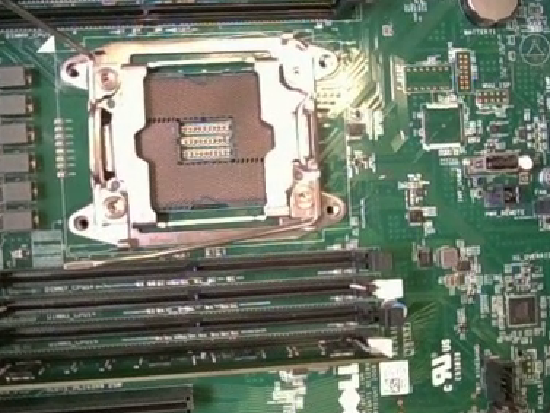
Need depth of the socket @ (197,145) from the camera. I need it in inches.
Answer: 8in
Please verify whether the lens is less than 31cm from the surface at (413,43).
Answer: yes
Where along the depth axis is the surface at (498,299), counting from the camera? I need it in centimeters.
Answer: 23cm
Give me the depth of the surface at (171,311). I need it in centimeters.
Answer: 21cm
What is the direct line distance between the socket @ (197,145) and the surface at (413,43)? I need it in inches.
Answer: 4in
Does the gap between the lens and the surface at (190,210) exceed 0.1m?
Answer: yes
